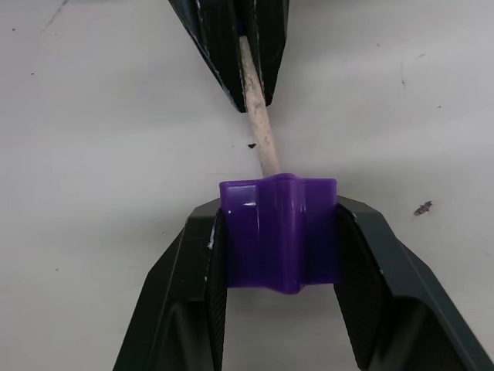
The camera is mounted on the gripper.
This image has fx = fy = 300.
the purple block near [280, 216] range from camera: 7.5 cm
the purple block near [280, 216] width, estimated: 2.8 cm
